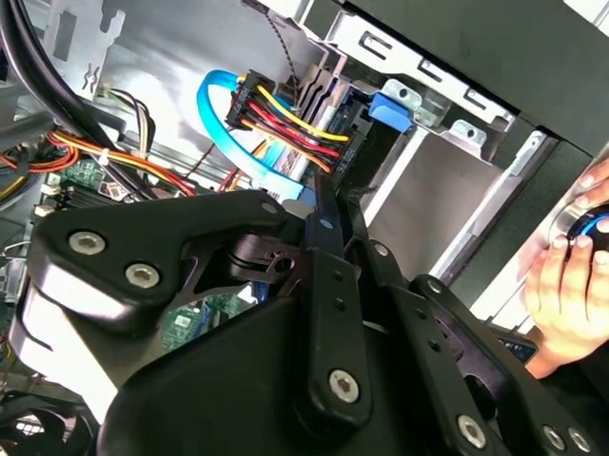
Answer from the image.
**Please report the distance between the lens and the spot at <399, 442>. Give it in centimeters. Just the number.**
6.6

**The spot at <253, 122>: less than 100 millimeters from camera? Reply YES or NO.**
NO.

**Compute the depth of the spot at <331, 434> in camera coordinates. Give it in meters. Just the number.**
0.060

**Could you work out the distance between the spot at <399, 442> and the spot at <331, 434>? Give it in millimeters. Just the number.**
15

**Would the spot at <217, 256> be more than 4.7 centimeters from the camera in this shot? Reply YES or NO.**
YES.

